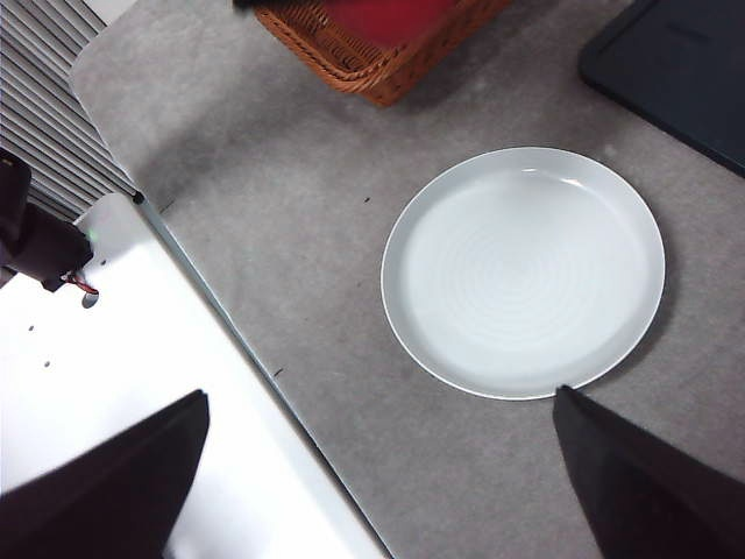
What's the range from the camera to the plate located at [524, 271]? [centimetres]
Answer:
37
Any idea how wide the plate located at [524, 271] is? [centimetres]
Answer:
19
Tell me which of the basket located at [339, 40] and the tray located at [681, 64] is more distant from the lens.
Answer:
basket
